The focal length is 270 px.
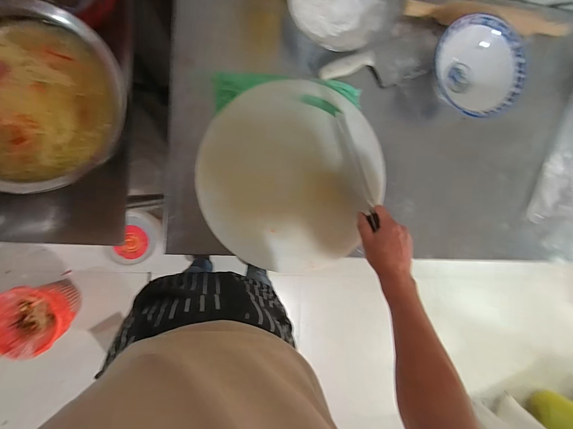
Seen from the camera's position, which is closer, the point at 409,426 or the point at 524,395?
the point at 409,426

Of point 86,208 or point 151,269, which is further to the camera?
point 151,269

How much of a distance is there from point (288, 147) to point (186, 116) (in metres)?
0.21

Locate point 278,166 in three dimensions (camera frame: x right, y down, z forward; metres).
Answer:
(-0.016, -0.099, 0.549)

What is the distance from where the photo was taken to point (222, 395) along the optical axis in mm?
274

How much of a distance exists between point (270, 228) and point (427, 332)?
0.31 m

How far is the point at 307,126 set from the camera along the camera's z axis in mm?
539

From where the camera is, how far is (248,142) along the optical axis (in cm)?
52.5

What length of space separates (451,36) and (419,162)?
0.24m

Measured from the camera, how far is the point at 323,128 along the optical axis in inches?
21.28

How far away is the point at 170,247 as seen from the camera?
52.5cm

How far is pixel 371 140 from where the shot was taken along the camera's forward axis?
561 millimetres

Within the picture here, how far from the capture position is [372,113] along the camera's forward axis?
23.26 inches

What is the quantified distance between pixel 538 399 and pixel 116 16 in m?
2.78

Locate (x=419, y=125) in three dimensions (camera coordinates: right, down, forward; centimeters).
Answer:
(28.4, -19.4, 59.3)

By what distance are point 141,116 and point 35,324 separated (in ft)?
3.15

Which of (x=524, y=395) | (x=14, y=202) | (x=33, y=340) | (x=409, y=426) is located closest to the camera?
(x=409, y=426)

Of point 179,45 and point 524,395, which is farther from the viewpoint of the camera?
point 524,395

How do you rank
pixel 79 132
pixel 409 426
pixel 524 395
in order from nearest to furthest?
pixel 409 426 → pixel 79 132 → pixel 524 395

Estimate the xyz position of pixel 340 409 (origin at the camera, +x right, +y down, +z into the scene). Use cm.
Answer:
(11.2, 40.8, 59.8)

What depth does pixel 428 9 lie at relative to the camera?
21.00 inches

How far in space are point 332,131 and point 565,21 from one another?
25.02 inches

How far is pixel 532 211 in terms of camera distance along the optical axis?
660mm
